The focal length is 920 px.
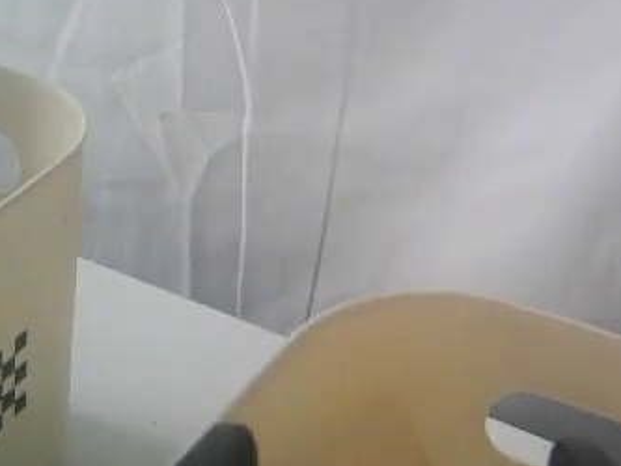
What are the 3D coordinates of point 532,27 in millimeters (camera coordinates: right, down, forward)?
(105, -97, 428)

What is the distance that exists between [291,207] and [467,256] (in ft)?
0.374

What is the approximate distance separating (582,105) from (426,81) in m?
0.083

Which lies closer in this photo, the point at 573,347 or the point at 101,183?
the point at 573,347

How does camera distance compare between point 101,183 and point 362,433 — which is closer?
point 362,433

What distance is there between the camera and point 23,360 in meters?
0.327

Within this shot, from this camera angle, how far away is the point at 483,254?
19.34 inches

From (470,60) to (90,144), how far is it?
272 mm

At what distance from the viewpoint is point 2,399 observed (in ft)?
1.056

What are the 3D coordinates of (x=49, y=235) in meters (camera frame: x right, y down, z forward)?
(-0.085, 0.001, 0.316)

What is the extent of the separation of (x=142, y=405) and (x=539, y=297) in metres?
0.211

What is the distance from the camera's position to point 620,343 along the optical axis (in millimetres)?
253

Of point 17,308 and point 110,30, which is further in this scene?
point 110,30

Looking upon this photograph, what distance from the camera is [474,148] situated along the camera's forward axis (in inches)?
18.52

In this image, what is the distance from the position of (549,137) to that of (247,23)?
7.06 inches

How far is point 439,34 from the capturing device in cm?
45.6

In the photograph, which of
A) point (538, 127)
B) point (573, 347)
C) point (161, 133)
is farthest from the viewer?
point (161, 133)

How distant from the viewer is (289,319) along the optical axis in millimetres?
590

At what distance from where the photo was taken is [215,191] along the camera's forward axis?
57.7 centimetres

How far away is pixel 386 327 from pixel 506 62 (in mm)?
217

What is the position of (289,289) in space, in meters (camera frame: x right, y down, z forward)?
(-0.013, 0.036, 0.580)

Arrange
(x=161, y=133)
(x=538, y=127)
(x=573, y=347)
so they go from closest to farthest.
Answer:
1. (x=573, y=347)
2. (x=538, y=127)
3. (x=161, y=133)

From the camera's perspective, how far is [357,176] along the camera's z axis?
517 millimetres
